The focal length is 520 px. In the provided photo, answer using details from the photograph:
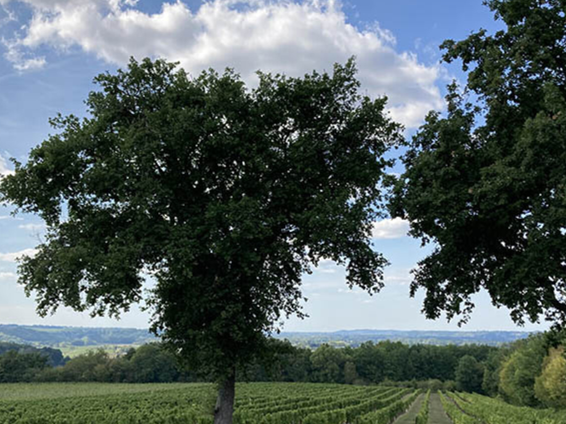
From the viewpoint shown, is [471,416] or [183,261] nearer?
[183,261]

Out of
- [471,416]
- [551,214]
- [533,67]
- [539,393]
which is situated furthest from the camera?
[539,393]

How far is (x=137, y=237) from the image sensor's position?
19565 mm

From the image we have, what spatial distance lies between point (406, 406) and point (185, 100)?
58615mm

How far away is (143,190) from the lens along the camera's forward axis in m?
19.1

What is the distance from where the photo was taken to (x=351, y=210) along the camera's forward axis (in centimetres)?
1973

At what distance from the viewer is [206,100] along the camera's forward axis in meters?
19.9

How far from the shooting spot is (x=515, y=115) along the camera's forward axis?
19.7m

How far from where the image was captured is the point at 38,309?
64.7 ft

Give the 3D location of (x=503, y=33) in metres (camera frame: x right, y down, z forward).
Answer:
(8.22, -6.61, 20.63)

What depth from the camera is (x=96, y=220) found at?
19.7 meters

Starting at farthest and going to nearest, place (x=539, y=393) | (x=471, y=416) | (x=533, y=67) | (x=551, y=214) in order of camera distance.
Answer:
1. (x=539, y=393)
2. (x=471, y=416)
3. (x=533, y=67)
4. (x=551, y=214)

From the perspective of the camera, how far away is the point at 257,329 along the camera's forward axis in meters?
20.5

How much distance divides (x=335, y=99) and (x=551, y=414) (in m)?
34.4

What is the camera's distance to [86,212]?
20.3 metres

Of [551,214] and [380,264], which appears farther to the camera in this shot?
[380,264]

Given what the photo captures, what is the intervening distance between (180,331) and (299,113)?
32.6 feet

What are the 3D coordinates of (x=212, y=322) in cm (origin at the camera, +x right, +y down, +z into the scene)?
(-268, 421, 1921)

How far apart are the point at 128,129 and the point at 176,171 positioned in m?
2.36

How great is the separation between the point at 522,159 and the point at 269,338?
11.7 metres

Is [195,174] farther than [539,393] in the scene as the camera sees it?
No

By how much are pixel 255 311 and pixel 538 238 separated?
10.6m

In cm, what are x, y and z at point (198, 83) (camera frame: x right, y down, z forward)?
(-340, -502, 2114)
